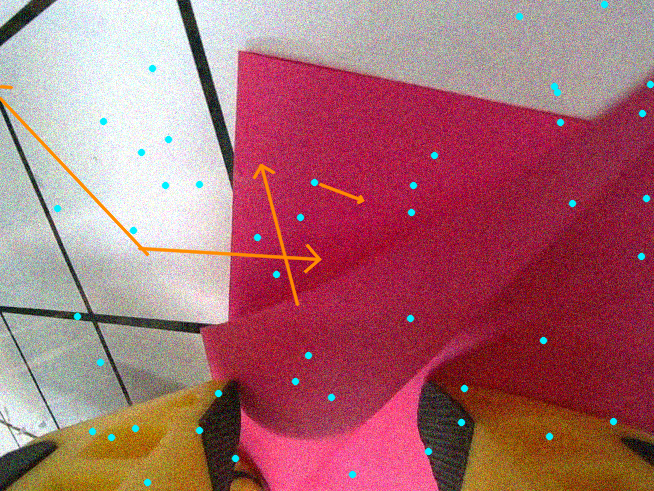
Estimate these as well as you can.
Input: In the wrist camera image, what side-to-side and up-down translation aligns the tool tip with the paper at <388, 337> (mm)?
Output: right: 11 mm, up: 19 mm
